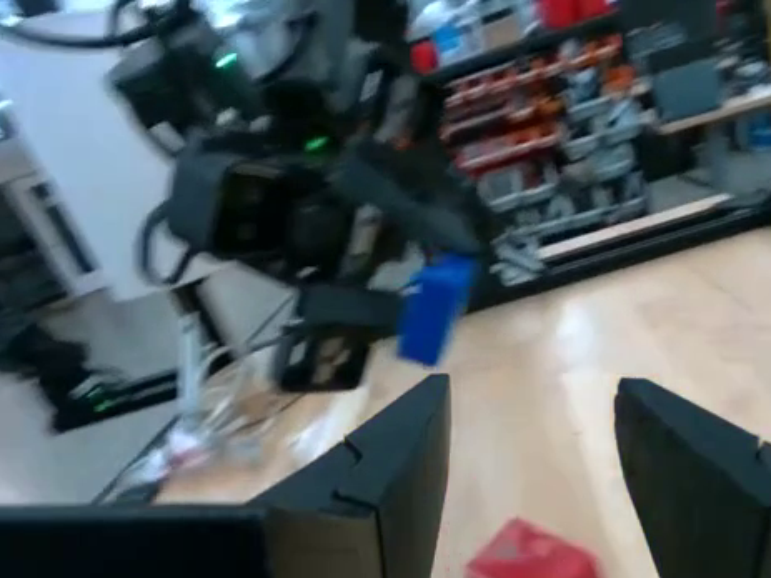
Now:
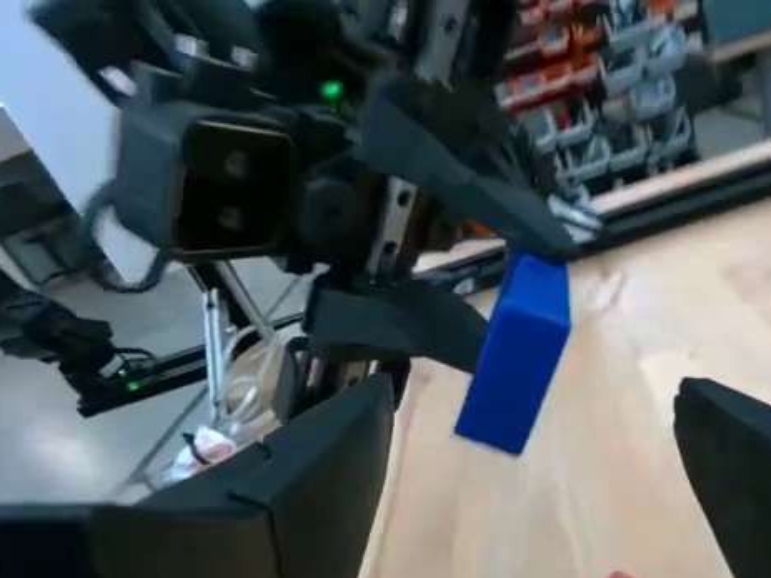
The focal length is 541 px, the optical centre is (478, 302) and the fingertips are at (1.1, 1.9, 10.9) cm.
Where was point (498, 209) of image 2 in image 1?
[430, 225]
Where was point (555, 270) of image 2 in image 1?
[465, 260]
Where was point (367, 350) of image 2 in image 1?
[341, 327]
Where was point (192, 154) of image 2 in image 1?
[226, 186]
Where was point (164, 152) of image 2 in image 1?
[207, 184]
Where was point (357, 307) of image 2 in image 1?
[336, 295]
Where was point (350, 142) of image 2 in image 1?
[331, 181]
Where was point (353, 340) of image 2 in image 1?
[334, 319]
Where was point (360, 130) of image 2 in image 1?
[338, 173]
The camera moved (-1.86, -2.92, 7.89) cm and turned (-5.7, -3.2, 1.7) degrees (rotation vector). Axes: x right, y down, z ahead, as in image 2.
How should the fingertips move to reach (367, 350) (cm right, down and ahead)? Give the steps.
In image 1: (341, 327)
Lens distortion: small
Corrected for the turn = (341, 327) rotated by (5.7, 3.2, -1.7) degrees = (373, 277)
Shift in y = 277 - 350 = -73 px
Pixels from centre = 277 - 302 = -25 px
Depth = (focal length * move down - pixels from centre * move ahead) / shift = (541 * (-2.92) - (-25) * 7.89) / (-73) = (-1579.72 - (-197.25)) / (-73) = -1382.47 / (-73) = 18.9 cm
Right of the camera = (x - centre x) * depth / focal length = (367 - 478) * 18.9 / 541 = -3.9 cm
Down from the camera = (y - centre y) * depth / focal length = (350 - 302) * 18.9 / 541 = 1.7 cm
From the fingertips = (right, down, depth) - fingertips = (-3.9, 1.7, 18.9) - (1.1, 1.9, 10.9) = (-5.0, -0.2, 8.0) cm
Between the fingers? no
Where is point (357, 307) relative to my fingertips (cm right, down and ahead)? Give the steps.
In image 1: (336, 295)
Lens distortion: small
Corrected for the turn = (336, 295) rotated by (5.7, 3.2, -1.7) degrees = (366, 245)
Shift in y = 245 - 307 = -62 px
Pixels from centre = 245 - 302 = -57 px
Depth = (focal length * move down - pixels from centre * move ahead) / shift = (541 * (-2.92) - (-57) * 7.89) / (-62) = (-1579.72 - (-449.73)) / (-62) = -1129.99 / (-62) = 18.2 cm
Right of the camera = (x - centre x) * depth / focal length = (357 - 478) * 18.2 / 541 = -4.1 cm
Down from the camera = (y - centre y) * depth / focal length = (307 - 302) * 18.2 / 541 = 0.2 cm
From the fingertips = (right, down, depth) - fingertips = (-4.1, 0.2, 18.2) - (1.1, 1.9, 10.9) = (-5.2, -1.7, 7.3) cm
Between the fingers? no
